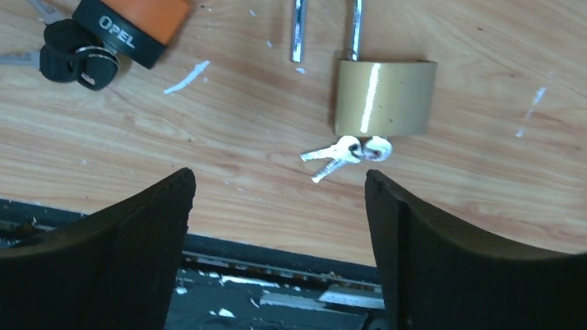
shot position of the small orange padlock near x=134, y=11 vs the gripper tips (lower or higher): Higher
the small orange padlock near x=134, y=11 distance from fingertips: 12 cm
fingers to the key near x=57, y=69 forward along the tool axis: 6 cm
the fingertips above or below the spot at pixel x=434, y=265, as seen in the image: Above
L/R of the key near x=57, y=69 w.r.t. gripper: Left
